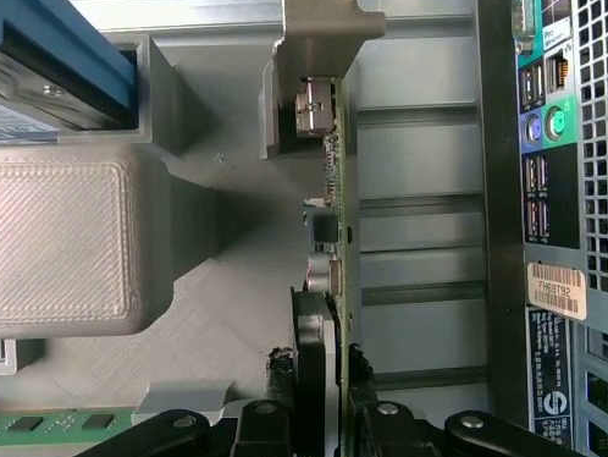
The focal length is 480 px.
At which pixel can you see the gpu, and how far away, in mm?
[327, 282], 148 mm

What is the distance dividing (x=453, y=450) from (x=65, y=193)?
8.7 centimetres

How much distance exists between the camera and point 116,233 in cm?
6.9

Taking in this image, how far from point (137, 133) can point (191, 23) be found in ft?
0.238

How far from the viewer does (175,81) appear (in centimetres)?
20.0

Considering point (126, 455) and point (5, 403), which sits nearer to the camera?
point (126, 455)

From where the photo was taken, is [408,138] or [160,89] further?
[408,138]

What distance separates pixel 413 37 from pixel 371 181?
6.7 centimetres

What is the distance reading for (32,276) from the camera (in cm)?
6.8

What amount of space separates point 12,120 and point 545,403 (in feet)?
0.759

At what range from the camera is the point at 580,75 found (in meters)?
0.162

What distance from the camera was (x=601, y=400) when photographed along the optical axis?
0.190 meters

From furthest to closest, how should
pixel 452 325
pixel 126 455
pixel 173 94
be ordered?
1. pixel 452 325
2. pixel 173 94
3. pixel 126 455

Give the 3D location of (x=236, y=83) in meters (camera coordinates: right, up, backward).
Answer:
(-0.030, 0.063, -0.208)

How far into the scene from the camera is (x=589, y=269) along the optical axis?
6.41 inches

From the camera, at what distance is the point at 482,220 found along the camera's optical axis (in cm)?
21.5

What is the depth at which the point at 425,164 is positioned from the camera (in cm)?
21.6

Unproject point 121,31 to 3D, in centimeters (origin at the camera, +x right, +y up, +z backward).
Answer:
(-8.1, 8.7, -21.0)
